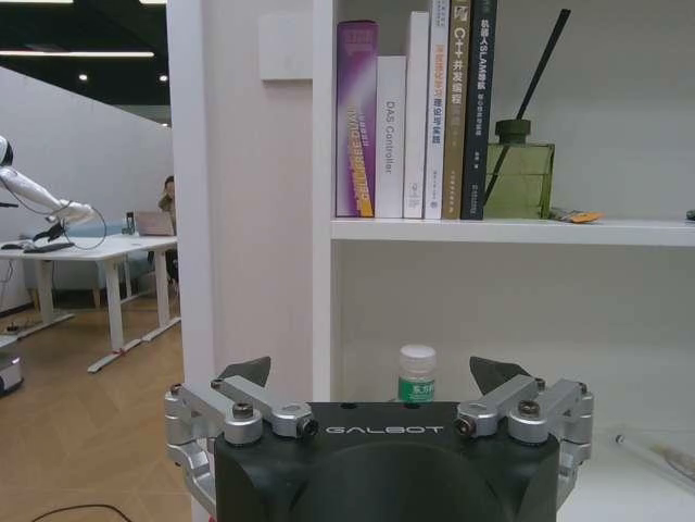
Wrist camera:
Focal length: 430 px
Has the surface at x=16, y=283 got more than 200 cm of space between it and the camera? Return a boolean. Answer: true
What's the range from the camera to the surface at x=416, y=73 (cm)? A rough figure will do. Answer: 44 cm
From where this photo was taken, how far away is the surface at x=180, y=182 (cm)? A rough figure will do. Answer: 65 cm
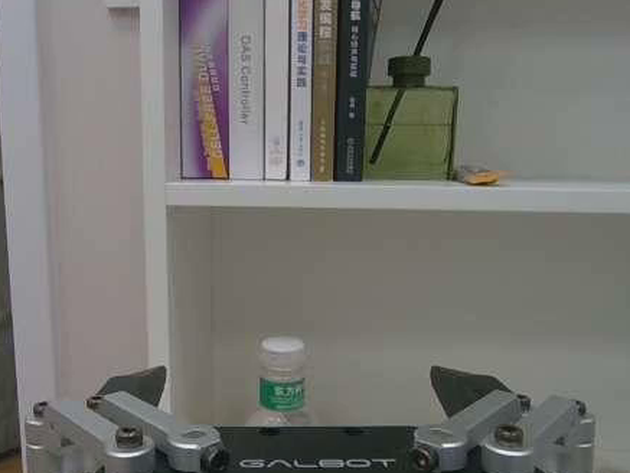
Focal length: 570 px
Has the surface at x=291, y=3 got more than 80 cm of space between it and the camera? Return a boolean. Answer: false
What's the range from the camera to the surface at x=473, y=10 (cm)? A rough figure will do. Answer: 66 cm
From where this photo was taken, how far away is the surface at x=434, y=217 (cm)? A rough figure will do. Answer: 69 cm
